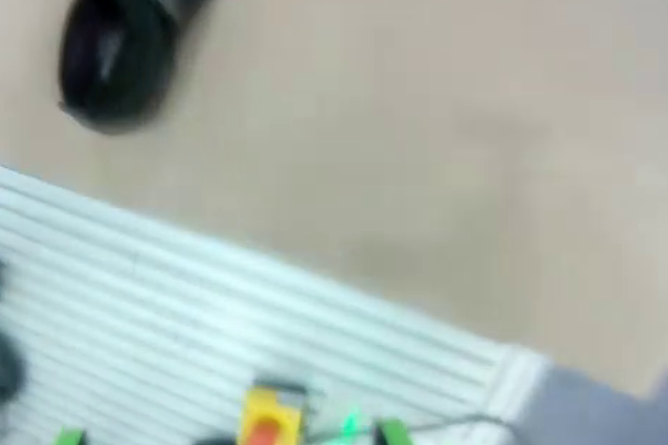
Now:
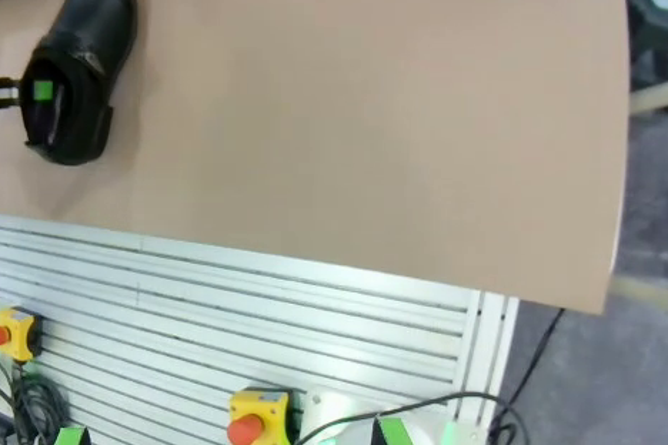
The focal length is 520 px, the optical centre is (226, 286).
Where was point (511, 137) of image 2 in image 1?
[626, 225]
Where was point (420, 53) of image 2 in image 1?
[570, 109]
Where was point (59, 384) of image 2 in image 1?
[17, 339]
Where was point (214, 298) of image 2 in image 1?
[229, 280]
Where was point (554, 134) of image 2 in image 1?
[661, 233]
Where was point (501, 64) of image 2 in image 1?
[640, 149]
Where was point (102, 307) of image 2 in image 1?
[82, 264]
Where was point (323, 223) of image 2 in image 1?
[418, 262]
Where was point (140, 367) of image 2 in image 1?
[123, 337]
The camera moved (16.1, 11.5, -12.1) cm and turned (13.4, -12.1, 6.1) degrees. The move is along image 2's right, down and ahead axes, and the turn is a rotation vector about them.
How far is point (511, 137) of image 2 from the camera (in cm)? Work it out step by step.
Same point in image 1: (626, 225)
Lens distortion: too large to triangulate
Depth ≈ 40.8 cm
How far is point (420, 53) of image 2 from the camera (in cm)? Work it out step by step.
Same point in image 1: (570, 109)
Lens distortion: too large to triangulate
Depth ≈ 43.2 cm
